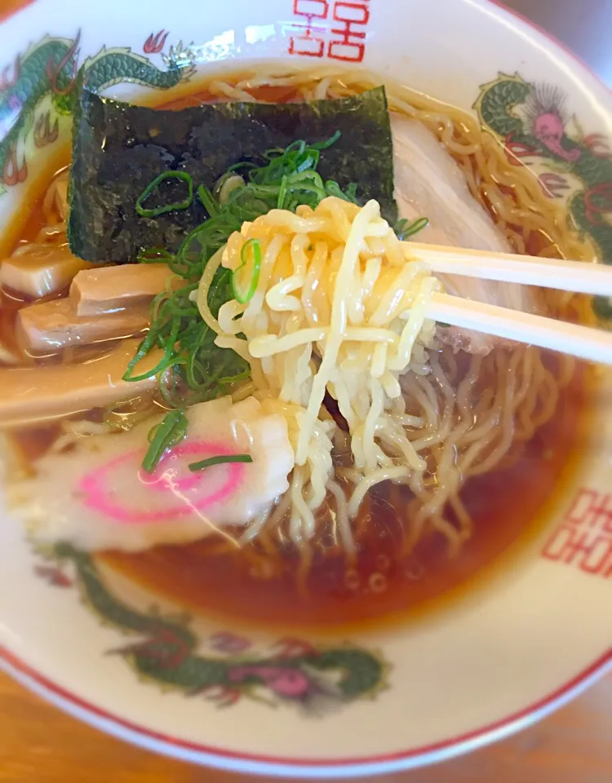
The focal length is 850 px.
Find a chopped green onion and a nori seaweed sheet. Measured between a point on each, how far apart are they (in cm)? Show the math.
Chopped green onion: at (165, 438), depth ≈ 21.1 cm
Nori seaweed sheet: at (206, 158), depth ≈ 23.8 cm
Difference in the image plane ≈ 7.7 cm
Depth difference = 23.8 - 21.1 = 2.7 cm
Total distance = √(difference in the image plane² + depth difference²) = √(7.7² + 2.7²) = 8.2 cm
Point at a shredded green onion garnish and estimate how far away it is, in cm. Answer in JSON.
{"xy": [189, 261], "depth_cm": 21.8}
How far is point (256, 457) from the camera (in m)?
0.203
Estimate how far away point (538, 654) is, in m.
0.178
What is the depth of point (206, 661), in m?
0.180
